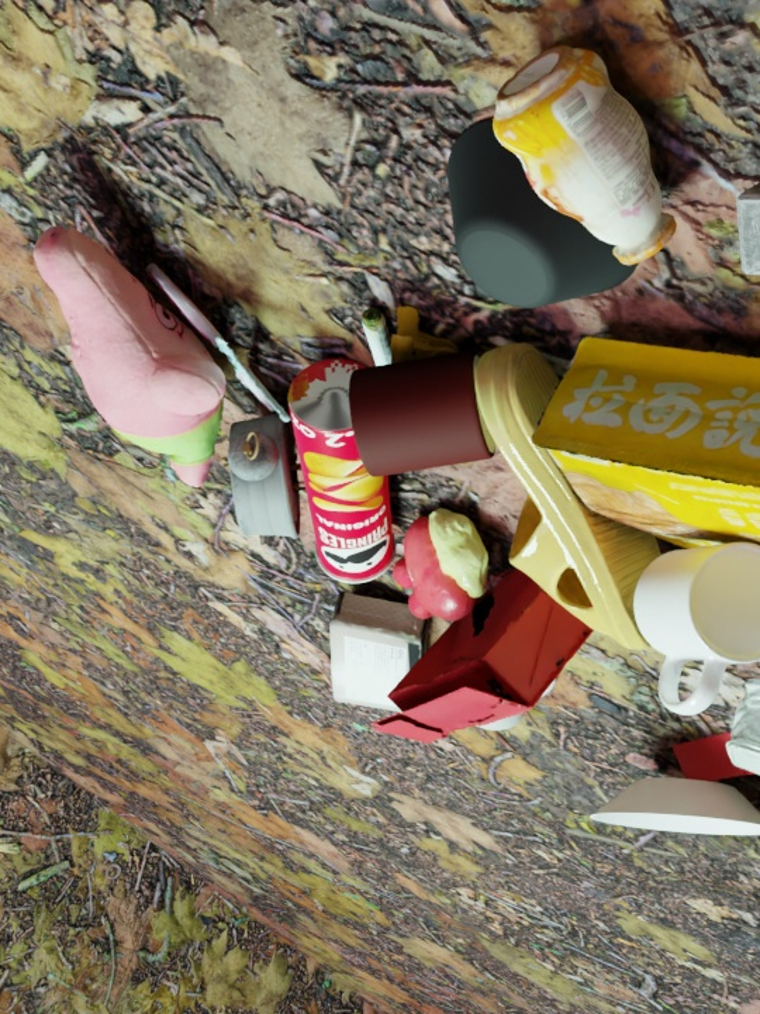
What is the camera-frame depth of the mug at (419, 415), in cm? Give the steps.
Edges: (352, 426), (476, 404)
Real size across the view ≈ 8.6 cm
Size in the image = √((476 − 352)² + (426 − 404)²) = 126 px
Focal length ≈ 1290 px
Distance = focal length × real size / size in the image = 1290 × 8.6 / 126 = 88.0 cm
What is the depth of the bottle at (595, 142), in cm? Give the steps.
Edges: (523, 66), (658, 252)
Real size across the view ≈ 11.5 cm
Size in the image = √((658 − 523)² + (252 − 66)²) = 230 px
Distance = focal length × real size / size in the image = 1290 × 11.5 / 230 = 64.5 cm
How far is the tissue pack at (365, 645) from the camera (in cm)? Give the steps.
Edges: (370, 597), (370, 708)
Real size across the view ≈ 11.2 cm
Size in the image = 708 − 597 = 111 px
Distance = focal length × real size / size in the image = 1290 × 11.2 / 111 = 130.2 cm
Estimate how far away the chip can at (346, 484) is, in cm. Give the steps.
Edges: (318, 361), (366, 582)
Real size across the view ≈ 18.0 cm
Size in the image = √((366 − 318)² + (582 − 361)²) = 226 px
Distance = focal length × real size / size in the image = 1290 × 18.0 / 226 = 102.7 cm
